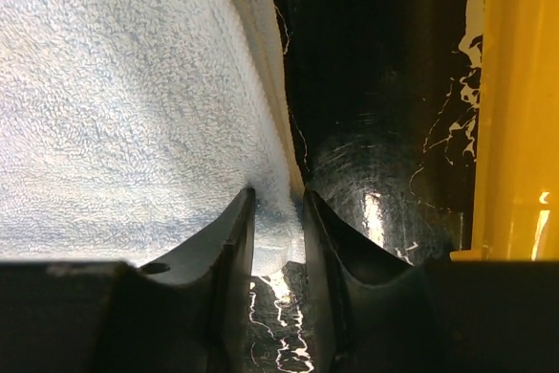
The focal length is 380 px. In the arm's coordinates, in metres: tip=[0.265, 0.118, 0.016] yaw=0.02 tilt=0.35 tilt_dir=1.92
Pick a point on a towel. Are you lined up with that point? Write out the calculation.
Towel: pixel (131, 107)
Spot straight below the gripper: (278, 199)
Offset right in the image ≈ -0.049 m
Offset up in the image ≈ 0.041 m
Image right, in the arm's axes = (cos(yaw), sin(yaw)) = (cos(0.02), sin(0.02)) = (1.000, 0.020)
Image up, in the arm's axes = (-sin(yaw), cos(yaw)) = (-0.020, 1.000)
Move = offset right × image right + offset up × image up = -0.049 × (1.000, 0.020) + 0.041 × (-0.020, 1.000) = (-0.050, 0.040) m
Goal = tip + move = (0.265, 0.118) + (-0.050, 0.040) = (0.215, 0.158) m
Length of the move = √((-0.050)² + 0.040²) = 0.064 m
Lined up (within 0.02 m)? 0.064 ≥ 0.02, so no
